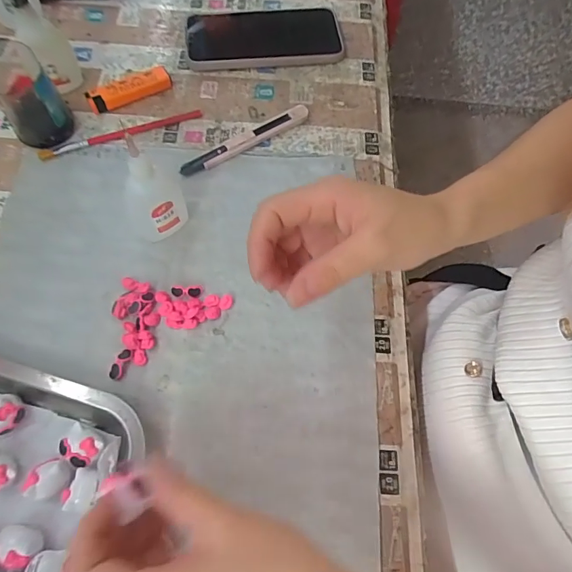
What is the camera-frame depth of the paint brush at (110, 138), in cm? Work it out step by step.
Edge pixels: (38, 156), (200, 111)
Real span across the view ~ 15.6 cm
Span in the image = sqrt((200 - 38)**2 + (156 - 111)**2) = 168 px
Focal length ~ 440 px
Distance = focal length * real span / span in the image = 440 * 15.6 / 168 = 40.9 cm
